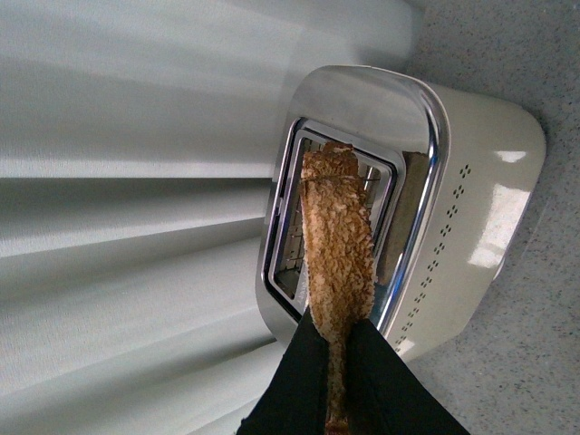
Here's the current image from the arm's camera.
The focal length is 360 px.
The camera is 363 millimeters above the work surface.
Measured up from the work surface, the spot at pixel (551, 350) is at 0 millimeters.
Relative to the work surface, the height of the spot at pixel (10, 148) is 378 millimeters.
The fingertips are 302 millimeters off the work surface.
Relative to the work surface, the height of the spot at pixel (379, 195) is 184 millimeters.
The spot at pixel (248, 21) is 202 millimeters above the work surface.
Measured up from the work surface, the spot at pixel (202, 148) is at 221 millimeters.
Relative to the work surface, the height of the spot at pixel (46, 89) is 351 millimeters.
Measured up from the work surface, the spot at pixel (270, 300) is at 187 millimeters.
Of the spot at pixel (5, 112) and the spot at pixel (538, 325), the spot at pixel (5, 112) is higher.
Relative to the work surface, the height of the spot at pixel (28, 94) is 363 millimeters.
